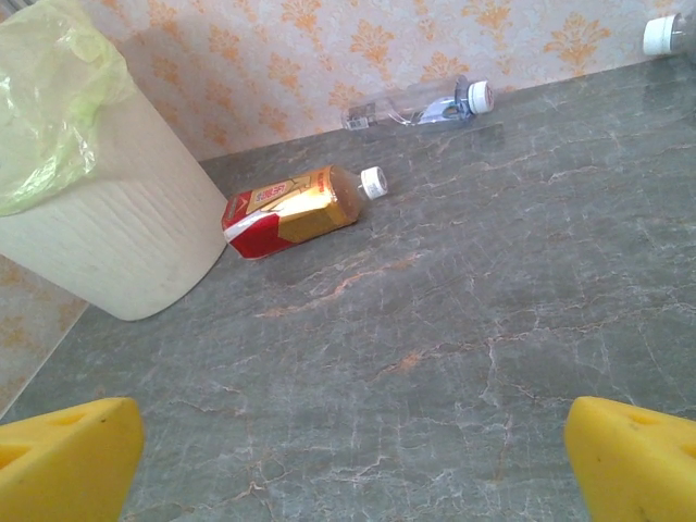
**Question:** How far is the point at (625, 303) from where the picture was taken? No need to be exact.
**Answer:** Estimated at 0.28 m.

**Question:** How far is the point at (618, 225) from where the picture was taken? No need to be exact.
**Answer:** Estimated at 0.32 m.

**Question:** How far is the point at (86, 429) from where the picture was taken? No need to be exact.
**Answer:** Estimated at 0.08 m.

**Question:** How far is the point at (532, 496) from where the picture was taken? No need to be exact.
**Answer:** Estimated at 0.24 m.

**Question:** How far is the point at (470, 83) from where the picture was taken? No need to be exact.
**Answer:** Estimated at 0.45 m.

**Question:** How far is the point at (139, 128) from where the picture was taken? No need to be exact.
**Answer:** Estimated at 0.46 m.

